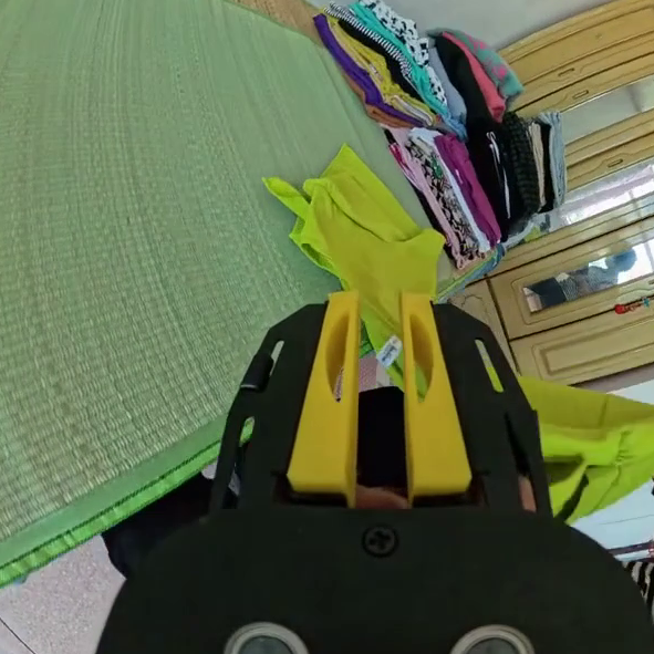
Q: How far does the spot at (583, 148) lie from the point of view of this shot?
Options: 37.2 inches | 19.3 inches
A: 37.2 inches
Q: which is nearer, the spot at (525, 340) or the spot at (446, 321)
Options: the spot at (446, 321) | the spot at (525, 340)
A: the spot at (446, 321)
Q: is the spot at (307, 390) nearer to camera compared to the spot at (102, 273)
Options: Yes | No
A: Yes
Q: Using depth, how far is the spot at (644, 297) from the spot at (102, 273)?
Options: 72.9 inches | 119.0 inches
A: 72.9 inches
